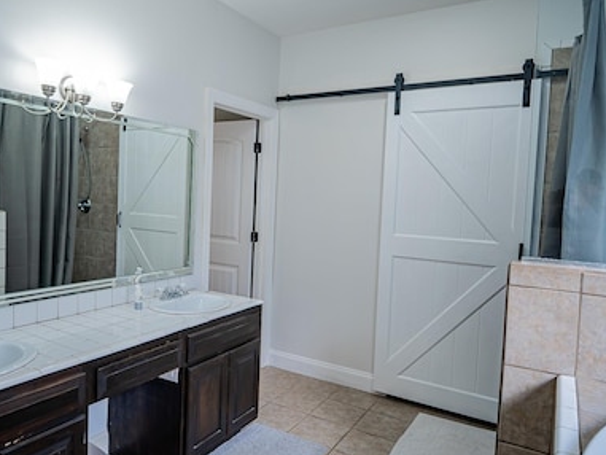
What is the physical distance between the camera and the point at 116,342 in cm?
179

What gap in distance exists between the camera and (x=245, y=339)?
8.56 feet

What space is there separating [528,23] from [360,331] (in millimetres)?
2277

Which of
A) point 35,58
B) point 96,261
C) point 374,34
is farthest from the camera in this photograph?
point 374,34

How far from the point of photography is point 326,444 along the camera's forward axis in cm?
270

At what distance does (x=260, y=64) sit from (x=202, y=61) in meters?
0.68

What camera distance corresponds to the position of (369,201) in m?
3.41

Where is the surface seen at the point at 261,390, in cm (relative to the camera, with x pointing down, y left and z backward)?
(120, 32, -336)

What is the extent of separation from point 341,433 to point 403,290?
3.42 feet

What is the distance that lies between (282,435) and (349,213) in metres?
1.60

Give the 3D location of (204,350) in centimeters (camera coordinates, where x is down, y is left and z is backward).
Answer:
(62, 50, -227)

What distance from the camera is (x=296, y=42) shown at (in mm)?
3637

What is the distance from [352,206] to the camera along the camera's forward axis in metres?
3.47

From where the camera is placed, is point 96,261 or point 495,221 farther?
point 495,221

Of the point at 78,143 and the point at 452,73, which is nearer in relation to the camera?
the point at 78,143

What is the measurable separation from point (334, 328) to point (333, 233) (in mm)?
731

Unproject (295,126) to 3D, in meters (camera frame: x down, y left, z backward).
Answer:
(-0.81, 0.08, -3.66)

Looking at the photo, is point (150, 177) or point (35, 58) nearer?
point (35, 58)

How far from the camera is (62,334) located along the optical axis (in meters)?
1.83

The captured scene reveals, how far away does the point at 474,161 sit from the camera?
3.06 metres

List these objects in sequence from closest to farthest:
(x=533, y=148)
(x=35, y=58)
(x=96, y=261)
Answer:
(x=35, y=58)
(x=96, y=261)
(x=533, y=148)

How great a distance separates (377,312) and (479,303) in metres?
0.67

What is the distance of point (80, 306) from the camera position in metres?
2.18
